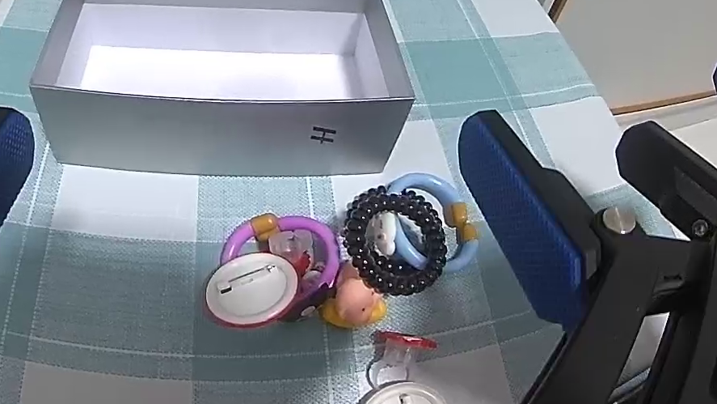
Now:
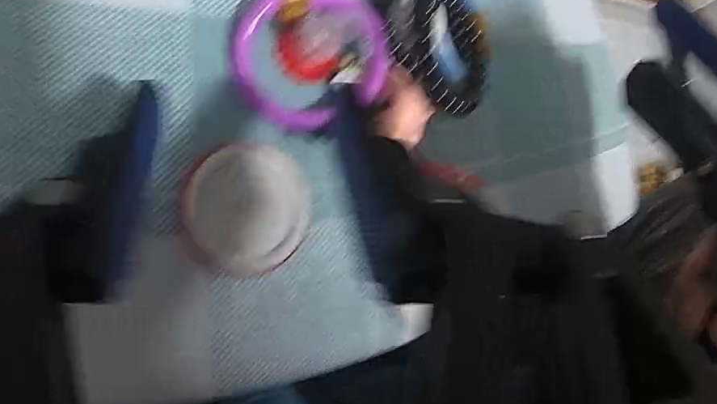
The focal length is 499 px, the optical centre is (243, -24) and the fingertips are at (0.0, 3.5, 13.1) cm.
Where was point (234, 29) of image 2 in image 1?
[223, 251]
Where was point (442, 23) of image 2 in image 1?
[394, 226]
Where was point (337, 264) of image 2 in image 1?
out of view
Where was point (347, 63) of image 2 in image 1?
[307, 267]
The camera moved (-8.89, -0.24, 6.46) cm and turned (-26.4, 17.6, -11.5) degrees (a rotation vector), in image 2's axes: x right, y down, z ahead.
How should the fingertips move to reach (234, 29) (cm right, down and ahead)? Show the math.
In image 1: (223, 251)
Lens distortion: large, but it has little effect on this depth
Corrected for the turn = (223, 251) rotated by (26.4, -17.6, 11.5) degrees = (43, -17)
Parallax in x = 43 - 234 = -191 px
Pixels from centre = 43 - 243 = -200 px
Depth = (focal length × move right - pixels from centre × move ahead) / parallax = (499 × (-8.89) - (-200) × 6.46) / (-191) = (-4436.11 - (-1292)) / (-191) = -3144.11 / (-191) = 16.5 cm
Right of the camera = (x - centre x) × depth / focal length = (234 - 243) × 16.5 / 499 = -0.3 cm
Down from the camera = (y - centre y) × depth / focal length = (29 - (-24)) × 16.5 / 499 = 1.8 cm
Offset = (right, down, depth) - fingertips = (-0.3, 1.8, 16.5) - (0.0, 3.5, 13.1) = (-0.3, -1.7, 3.4) cm
Between the fingers? no
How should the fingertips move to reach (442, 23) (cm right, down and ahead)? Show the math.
In image 1: (394, 226)
Lens distortion: large, but it has little effect on this depth
Corrected for the turn = (394, 226) rotated by (26.4, -17.6, 11.5) degrees = (204, -19)
Parallax in x = 204 - 442 = -238 px
Pixels from centre = 204 - 243 = -39 px
Depth = (focal length × move right - pixels from centre × move ahead) / parallax = (499 × (-8.89) - (-39) × 6.46) / (-238) = (-4436.11 - (-251.94)) / (-238) = -4184.17 / (-238) = 17.6 cm
Right of the camera ≈ 7.5 cm
Down from the camera ≈ 1.8 cm
Offset = (right, down, depth) - fingertips = (7.5, 1.8, 17.6) - (0.0, 3.5, 13.1) = (7.5, -1.7, 4.5) cm
Between the fingers? no
